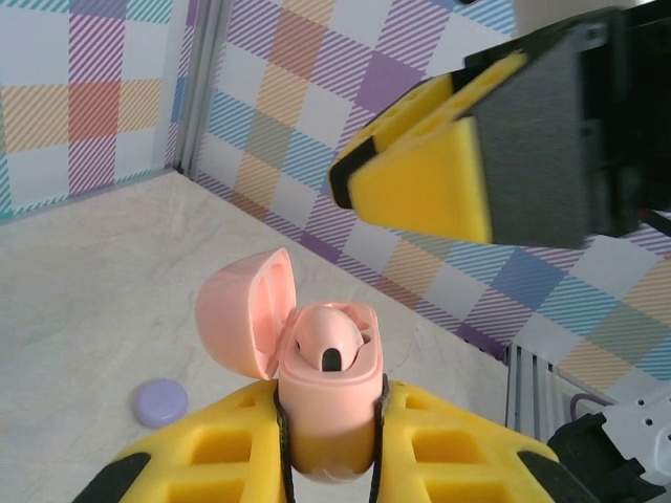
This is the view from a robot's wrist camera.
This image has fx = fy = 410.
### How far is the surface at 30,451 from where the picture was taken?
about 34.6 centimetres

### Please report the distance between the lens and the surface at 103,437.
about 37.4 centimetres

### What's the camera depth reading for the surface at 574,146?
about 10.7 centimetres

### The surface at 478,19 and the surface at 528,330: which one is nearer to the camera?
the surface at 478,19

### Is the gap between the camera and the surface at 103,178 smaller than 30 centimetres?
no

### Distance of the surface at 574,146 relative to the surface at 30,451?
about 44.4 centimetres

